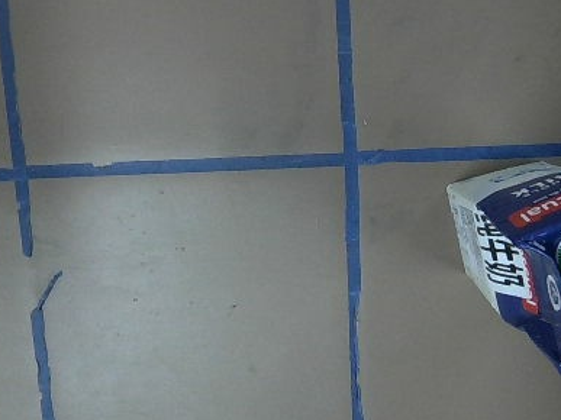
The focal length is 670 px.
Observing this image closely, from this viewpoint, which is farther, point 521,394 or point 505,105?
point 521,394

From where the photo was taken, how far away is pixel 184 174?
511mm

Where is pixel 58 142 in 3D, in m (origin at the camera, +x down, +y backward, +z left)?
(-0.049, -0.516, 0.162)

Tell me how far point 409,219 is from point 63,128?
0.264 metres

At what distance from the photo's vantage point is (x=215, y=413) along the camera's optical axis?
540mm

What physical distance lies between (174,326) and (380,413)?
175mm

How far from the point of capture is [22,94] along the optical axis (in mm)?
513

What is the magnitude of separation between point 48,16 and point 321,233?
249 millimetres

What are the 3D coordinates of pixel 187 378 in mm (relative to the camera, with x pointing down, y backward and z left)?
(132, -538, 72)

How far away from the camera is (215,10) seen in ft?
1.605

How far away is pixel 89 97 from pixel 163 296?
157mm

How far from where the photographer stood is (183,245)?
52.0 centimetres

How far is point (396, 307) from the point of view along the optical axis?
0.512 meters

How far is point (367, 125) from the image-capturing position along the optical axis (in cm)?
49.1

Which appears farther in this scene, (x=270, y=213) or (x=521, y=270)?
(x=270, y=213)

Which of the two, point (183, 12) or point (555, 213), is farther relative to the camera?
point (183, 12)

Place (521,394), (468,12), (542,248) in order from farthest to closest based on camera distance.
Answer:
(521,394), (468,12), (542,248)

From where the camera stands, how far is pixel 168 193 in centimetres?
51.5

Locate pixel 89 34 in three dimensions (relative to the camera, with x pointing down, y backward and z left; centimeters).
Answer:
(-12.6, -50.1, 13.6)

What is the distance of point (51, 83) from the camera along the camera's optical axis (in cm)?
50.9

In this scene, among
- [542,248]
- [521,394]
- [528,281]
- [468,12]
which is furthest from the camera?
[521,394]

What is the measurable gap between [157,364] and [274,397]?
0.312 feet
